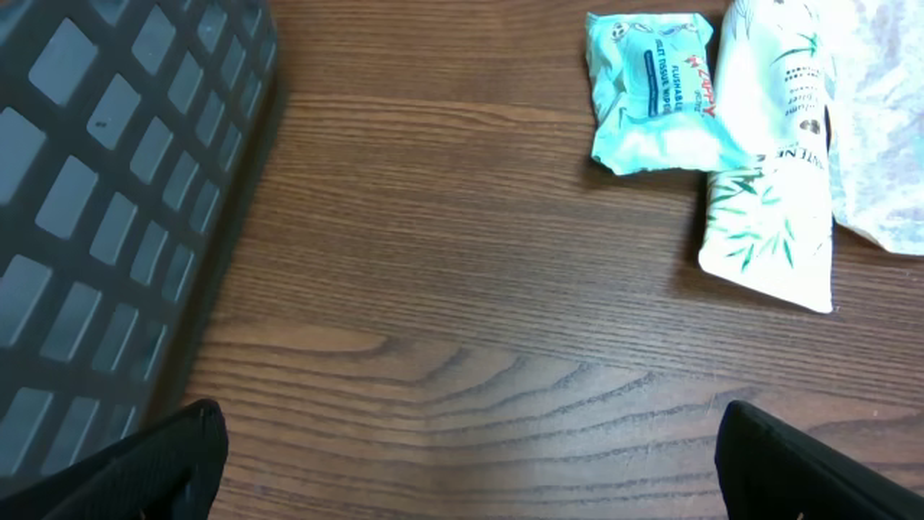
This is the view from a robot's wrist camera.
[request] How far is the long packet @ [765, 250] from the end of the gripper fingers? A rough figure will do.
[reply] Approx. 20 centimeters.
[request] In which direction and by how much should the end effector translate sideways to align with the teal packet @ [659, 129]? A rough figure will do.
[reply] 10 centimeters right.
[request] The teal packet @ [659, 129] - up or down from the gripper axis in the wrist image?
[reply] Up.
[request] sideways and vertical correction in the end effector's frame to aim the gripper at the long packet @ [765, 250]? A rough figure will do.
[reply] 15 centimeters right, then 2 centimeters down.
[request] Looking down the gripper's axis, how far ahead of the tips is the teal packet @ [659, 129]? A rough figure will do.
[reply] Approx. 18 centimeters.
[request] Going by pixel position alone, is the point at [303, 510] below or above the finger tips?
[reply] Below.
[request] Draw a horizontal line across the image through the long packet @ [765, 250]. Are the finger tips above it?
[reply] No.
